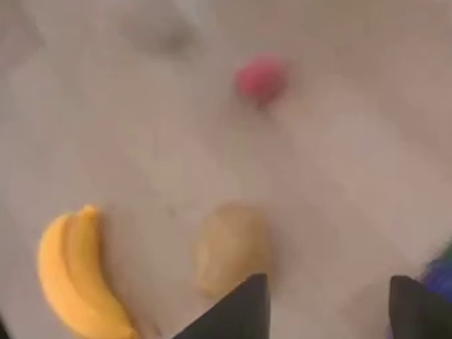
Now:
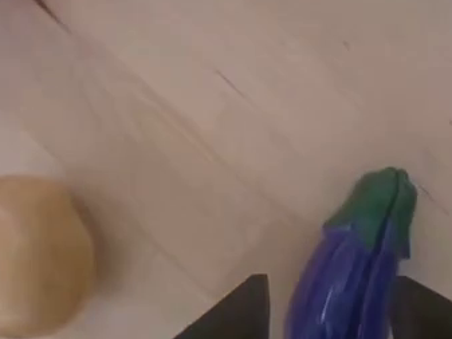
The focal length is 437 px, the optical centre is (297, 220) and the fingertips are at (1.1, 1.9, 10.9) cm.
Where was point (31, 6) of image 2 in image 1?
[260, 117]
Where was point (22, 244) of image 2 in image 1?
[234, 244]
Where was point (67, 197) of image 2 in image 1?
[262, 223]
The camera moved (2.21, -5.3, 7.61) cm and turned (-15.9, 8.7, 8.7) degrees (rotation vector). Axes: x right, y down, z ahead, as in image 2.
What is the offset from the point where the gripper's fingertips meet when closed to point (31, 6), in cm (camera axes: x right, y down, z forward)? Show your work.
Match in image 1: (260, 117)
Lens distortion: small
With the camera's turn undone = (260, 117) rotated by (15.9, -8.7, -8.7) degrees = (156, -15)
Shift in x = 156 − 31 = 125 px
Pixels from centre = 156 − 297 = -141 px
Depth = (focal length × move right − pixels from centre × move ahead) / shift = (437 × 2.21 − (-141) × 7.61) / 125 = (965.77 − (-1073.01)) / 125 = 2038.78 / 125 = 16.3 cm
Right of the camera ≈ -10.1 cm
Down from the camera ≈ -8.1 cm
Offset = (right, down, depth) − fingertips = (-10.1, -8.1, 16.3) − (1.1, 1.9, 10.9) = (-11.2, -10.0, 5.4) cm
Would closing now pinch that exact spot? no
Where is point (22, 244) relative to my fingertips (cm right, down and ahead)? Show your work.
Match in image 1: (234, 244)
Lens distortion: small
With the camera's turn undone = (234, 244) rotated by (15.9, -8.7, -8.7) degrees = (157, 135)
Shift in x = 157 − 22 = 135 px
Pixels from centre = 157 − 297 = -140 px
Depth = (focal length × move right − pixels from centre × move ahead) / shift = (437 × 2.21 − (-140) × 7.61) / 135 = (965.77 − (-1065.4)) / 135 = 2031.17 / 135 = 15.0 cm
Right of the camera = (x − centre x) × depth / focal length = (22 − 297) × 15.0 / 437 = -9.4 cm
Down from the camera = (y − centre y) × depth / focal length = (244 − 220) × 15.0 / 437 = 0.8 cm
Offset = (right, down, depth) − fingertips = (-9.4, 0.8, 15.0) − (1.1, 1.9, 10.9) = (-10.5, -1.1, 4.1) cm
Would closing now pinch that exact spot? no
